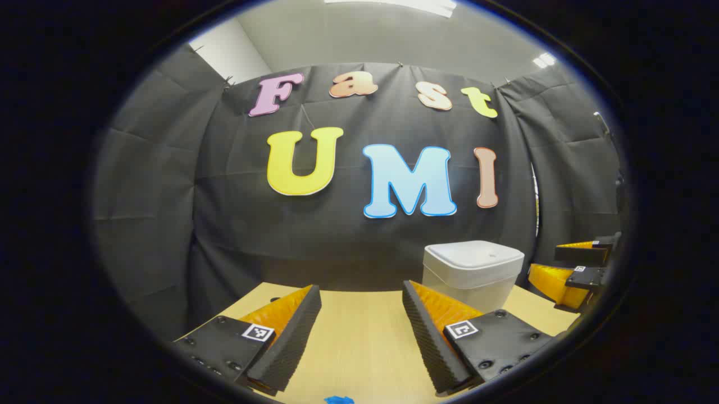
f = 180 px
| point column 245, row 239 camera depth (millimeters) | 495 |
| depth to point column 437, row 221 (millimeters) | 489 |
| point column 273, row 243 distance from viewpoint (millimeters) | 495 |
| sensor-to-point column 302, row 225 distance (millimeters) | 496 |
